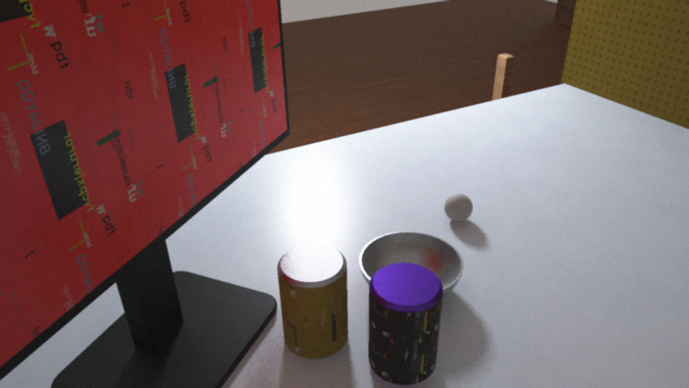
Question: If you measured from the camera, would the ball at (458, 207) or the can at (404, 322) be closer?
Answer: the can

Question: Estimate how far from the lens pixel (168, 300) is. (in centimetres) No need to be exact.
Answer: around 61 cm

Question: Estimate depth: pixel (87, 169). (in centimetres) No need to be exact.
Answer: around 46 cm

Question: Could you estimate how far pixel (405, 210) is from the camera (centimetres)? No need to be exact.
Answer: around 87 cm

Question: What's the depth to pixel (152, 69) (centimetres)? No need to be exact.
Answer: around 51 cm

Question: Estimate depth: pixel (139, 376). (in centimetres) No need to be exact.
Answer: around 58 cm

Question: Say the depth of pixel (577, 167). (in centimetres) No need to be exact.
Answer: around 98 cm

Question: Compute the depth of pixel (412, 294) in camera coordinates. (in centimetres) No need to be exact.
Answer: around 53 cm

